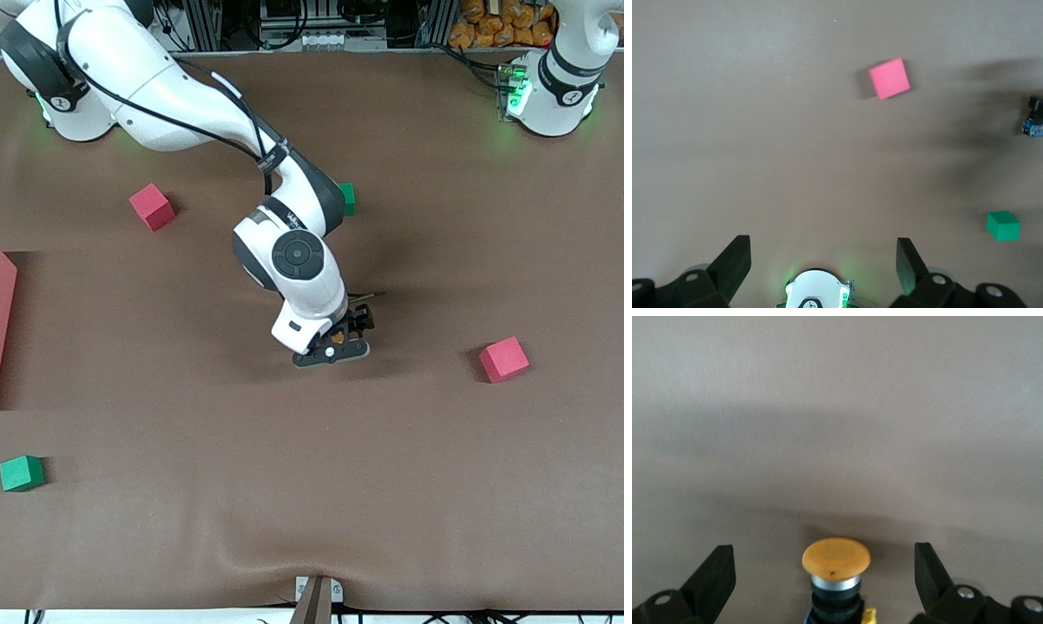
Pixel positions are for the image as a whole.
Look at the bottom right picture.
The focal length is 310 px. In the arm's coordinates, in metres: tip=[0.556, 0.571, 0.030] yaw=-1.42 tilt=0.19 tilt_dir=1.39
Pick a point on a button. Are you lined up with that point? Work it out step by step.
Button: pixel (836, 572)
Where the gripper would land: (832, 535)
Error right in the picture ≈ 0.006 m
Error up in the picture ≈ -0.012 m
Picture right, in the arm's axes = (cos(yaw), sin(yaw)) = (cos(-1.42), sin(-1.42)) = (0.150, -0.989)
Picture up, in the arm's axes = (-sin(yaw), cos(yaw)) = (0.989, 0.150)
Move = error right × picture right + error up × picture up = 0.006 × (0.150, -0.989) + (-0.012) × (0.989, 0.150) = (-0.011, -0.008) m
New position = tip + move = (0.556, 0.571) + (-0.011, -0.008) = (0.545, 0.563) m
Length of the move = √((-0.011)² + (-0.008)²) = 0.014 m
Lined up (within 0.02 m)? 0.014 < 0.02, so yes
